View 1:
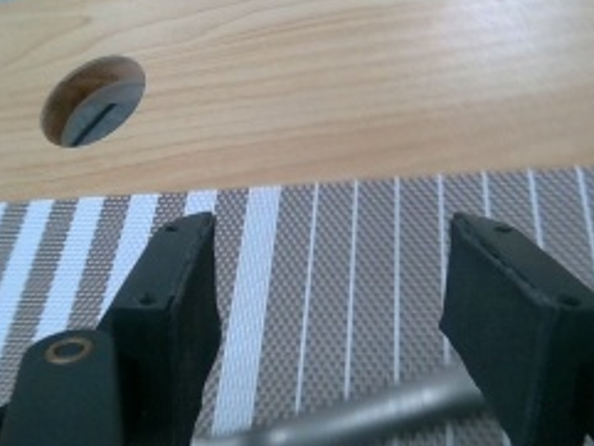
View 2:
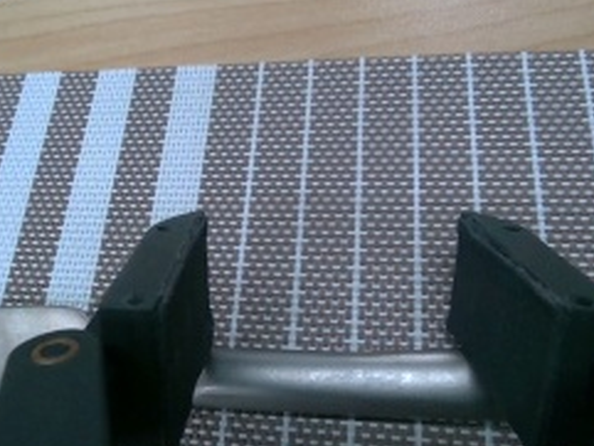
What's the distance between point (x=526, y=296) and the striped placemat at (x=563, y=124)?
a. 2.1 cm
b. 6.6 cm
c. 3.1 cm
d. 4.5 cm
b.
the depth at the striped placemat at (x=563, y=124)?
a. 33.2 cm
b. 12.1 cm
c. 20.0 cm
b.
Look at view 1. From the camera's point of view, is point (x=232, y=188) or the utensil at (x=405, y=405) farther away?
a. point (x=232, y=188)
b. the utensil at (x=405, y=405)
a.
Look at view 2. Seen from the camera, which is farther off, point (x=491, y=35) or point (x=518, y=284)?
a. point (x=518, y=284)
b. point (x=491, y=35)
b.
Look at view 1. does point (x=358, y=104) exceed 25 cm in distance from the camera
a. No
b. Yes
a.
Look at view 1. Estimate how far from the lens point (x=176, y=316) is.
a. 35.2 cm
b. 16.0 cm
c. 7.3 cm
c.
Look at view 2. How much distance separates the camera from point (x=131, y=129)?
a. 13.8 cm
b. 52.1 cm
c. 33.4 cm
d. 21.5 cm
a.
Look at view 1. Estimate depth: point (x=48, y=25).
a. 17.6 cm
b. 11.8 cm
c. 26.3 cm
c.
